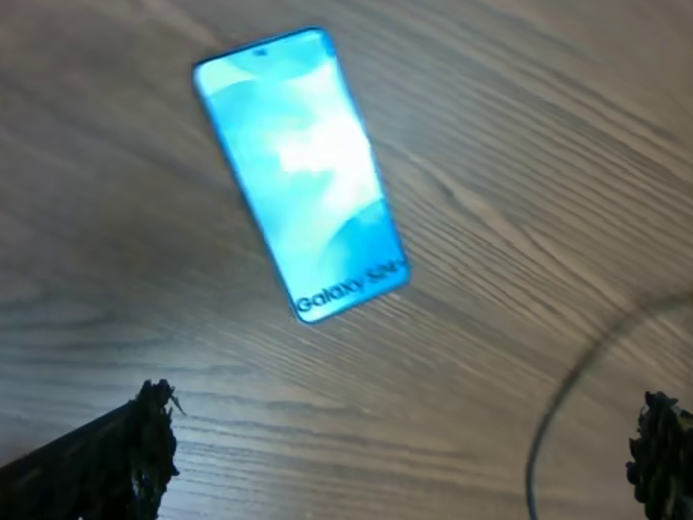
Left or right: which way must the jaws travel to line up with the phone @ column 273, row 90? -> Left.
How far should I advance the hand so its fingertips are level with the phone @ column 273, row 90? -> Around 0.205 m.
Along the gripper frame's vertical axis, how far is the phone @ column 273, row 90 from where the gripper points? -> Up: 0.033 m.
